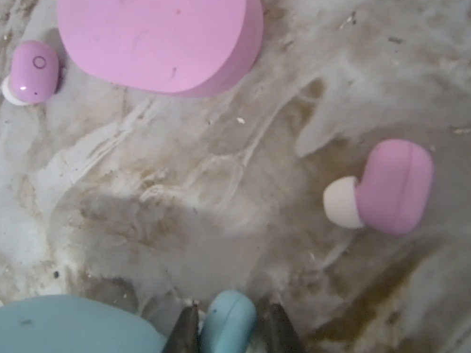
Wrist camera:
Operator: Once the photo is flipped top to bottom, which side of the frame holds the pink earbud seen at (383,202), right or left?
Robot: right
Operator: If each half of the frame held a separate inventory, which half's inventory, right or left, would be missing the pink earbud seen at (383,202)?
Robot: left
